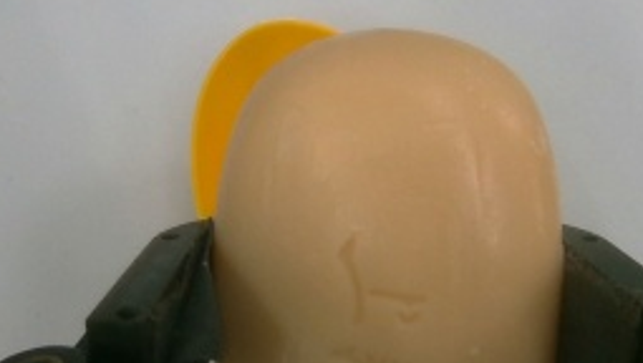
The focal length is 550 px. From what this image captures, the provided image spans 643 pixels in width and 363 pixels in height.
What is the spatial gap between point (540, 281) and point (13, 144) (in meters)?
0.19

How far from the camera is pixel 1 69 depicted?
202 mm

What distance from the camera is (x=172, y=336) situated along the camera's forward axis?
0.07 metres

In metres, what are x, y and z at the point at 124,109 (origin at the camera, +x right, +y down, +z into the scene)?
(-0.072, -0.026, 0.204)

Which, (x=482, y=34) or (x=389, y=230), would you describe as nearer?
(x=389, y=230)

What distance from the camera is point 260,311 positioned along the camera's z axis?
78mm

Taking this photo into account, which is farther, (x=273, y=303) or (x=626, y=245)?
(x=626, y=245)

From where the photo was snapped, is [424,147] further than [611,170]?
No

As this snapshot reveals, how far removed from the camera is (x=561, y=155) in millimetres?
215

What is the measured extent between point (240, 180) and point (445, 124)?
0.099ft

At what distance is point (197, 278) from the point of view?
0.08 m

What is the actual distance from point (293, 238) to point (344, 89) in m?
0.02

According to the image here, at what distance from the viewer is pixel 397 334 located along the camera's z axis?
7.3cm

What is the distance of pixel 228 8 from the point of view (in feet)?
0.70

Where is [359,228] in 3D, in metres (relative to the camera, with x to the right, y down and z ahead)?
(0.005, 0.006, 0.073)

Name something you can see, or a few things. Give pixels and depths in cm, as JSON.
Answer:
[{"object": "orange soap dish", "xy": [225, 102], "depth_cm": 15.2}, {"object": "beige oval soap bar", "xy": [389, 172], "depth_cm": 7.4}]

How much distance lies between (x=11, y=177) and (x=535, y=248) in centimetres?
18.4

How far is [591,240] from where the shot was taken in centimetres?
8.8
